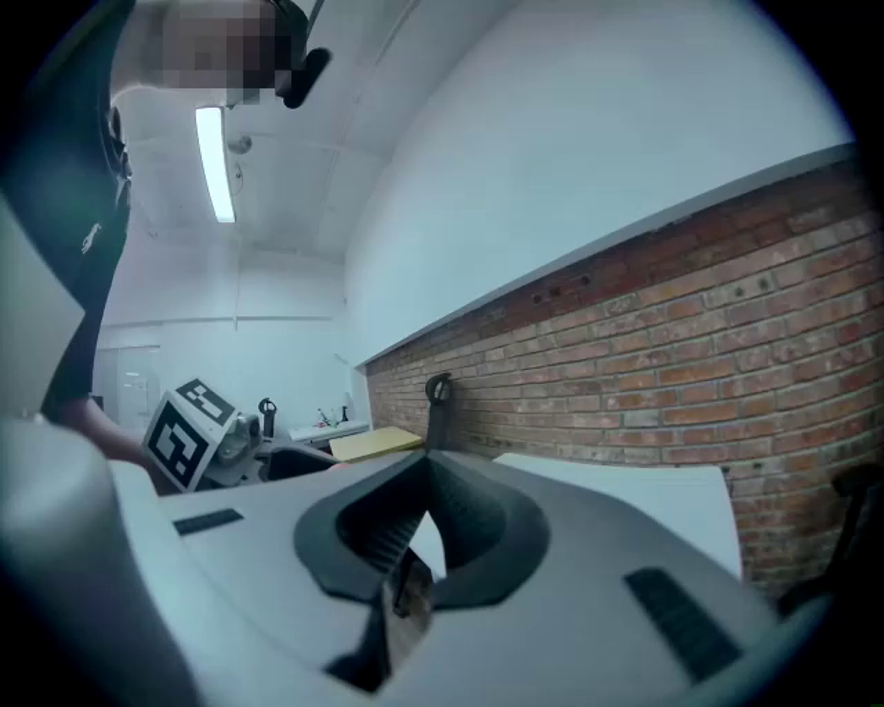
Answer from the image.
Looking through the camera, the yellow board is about 1275 millimetres away.
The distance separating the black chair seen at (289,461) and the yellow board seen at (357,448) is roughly 1252 millimetres.
